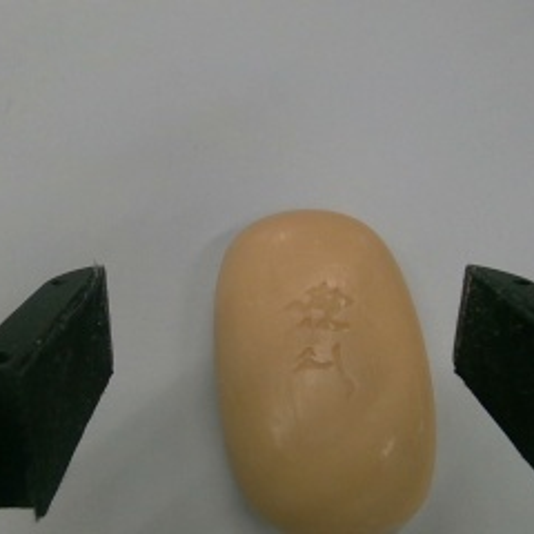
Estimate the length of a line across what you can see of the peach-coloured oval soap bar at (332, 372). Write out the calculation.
Actual size ≈ 5.6 cm
Endpoints: (216, 382), (429, 364)
Apparent size = √((429 − 216)² + (382 − 364)²) = 214 px
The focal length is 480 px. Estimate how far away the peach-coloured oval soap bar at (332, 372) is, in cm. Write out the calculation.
Depth = focal length × actual size ÷ apparent size = 480 × 5.6 ÷ 214 = 12.6 cm
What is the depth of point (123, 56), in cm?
21.0
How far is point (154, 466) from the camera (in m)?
0.14
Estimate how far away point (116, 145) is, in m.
0.19
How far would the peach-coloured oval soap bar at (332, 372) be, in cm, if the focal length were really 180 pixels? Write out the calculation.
Depth = focal length × actual size ÷ apparent size = 180 × 5.6 ÷ 214 = 4.7 cm
